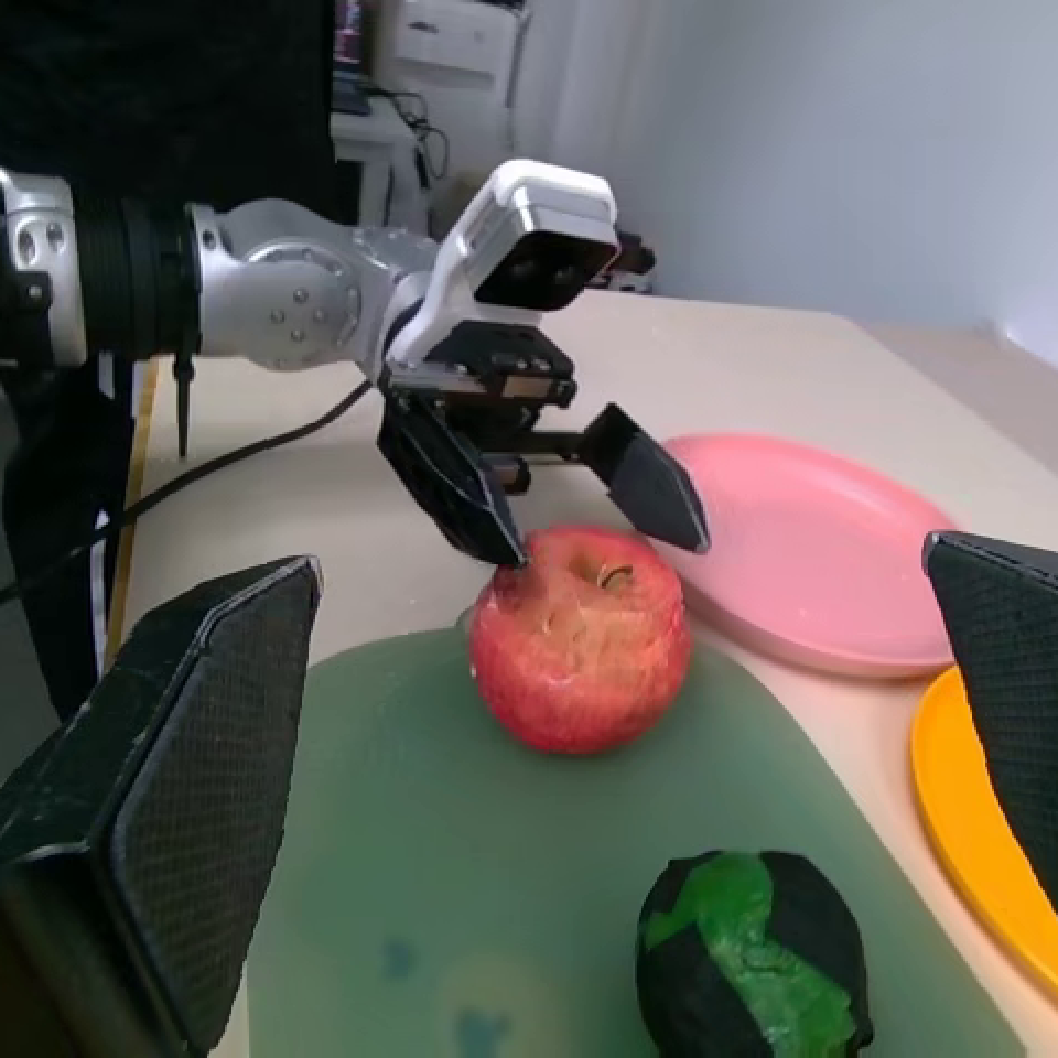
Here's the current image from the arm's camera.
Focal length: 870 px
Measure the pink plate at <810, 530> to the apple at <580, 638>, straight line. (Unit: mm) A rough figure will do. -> 239
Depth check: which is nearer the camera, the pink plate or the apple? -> apple
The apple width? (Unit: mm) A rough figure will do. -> 76
